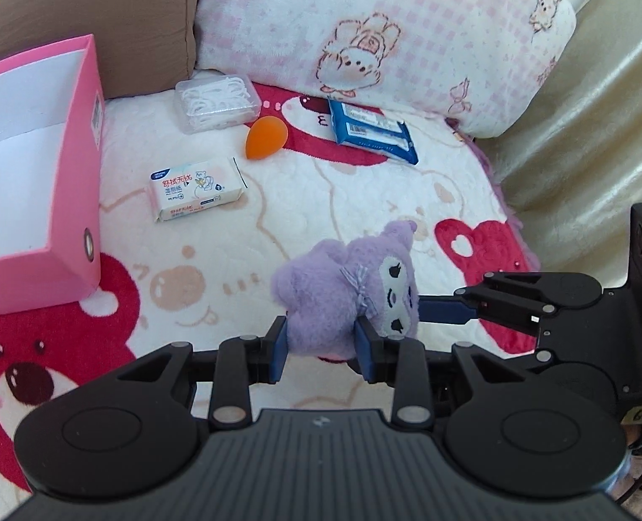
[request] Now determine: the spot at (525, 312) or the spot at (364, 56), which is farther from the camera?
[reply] the spot at (364, 56)
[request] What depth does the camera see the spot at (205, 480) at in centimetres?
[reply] about 4.2 cm
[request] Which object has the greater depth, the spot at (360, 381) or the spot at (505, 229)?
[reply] the spot at (505, 229)
